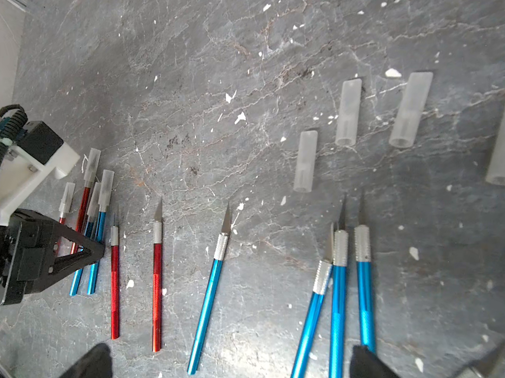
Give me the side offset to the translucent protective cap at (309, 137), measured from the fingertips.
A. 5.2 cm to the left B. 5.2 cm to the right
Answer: B
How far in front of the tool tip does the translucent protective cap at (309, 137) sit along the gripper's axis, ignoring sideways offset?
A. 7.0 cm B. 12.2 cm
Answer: B
